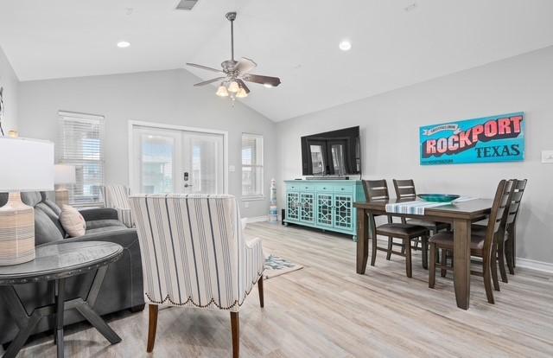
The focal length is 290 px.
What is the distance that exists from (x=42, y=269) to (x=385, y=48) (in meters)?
4.06

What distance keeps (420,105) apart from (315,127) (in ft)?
6.90

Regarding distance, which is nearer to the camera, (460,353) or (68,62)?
(460,353)

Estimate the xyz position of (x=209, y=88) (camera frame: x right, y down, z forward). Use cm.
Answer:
(-136, -184, 598)

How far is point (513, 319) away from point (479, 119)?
8.03 ft

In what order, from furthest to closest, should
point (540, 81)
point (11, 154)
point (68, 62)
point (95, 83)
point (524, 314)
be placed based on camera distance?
point (95, 83) → point (68, 62) → point (540, 81) → point (524, 314) → point (11, 154)

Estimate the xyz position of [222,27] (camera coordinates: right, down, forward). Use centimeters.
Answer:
(-73, -206, 398)

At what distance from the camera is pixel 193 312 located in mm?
2281

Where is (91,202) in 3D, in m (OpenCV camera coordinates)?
(-2.91, 0.37, 4.61)

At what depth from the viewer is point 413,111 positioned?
4324 millimetres

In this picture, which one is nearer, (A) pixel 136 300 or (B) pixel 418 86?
(A) pixel 136 300

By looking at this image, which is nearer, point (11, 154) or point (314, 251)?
point (11, 154)

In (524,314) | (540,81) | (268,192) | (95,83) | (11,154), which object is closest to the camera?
(11,154)

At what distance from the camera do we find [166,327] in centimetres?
206

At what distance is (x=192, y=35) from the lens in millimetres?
3988

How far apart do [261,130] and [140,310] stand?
498cm

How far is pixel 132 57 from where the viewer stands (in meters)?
4.25

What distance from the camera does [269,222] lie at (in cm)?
655

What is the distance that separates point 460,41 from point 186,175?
4782 millimetres

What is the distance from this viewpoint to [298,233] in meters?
5.40

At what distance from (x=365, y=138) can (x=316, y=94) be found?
1.21 m

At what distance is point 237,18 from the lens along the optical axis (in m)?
3.74

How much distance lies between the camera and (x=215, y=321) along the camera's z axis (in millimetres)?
2137
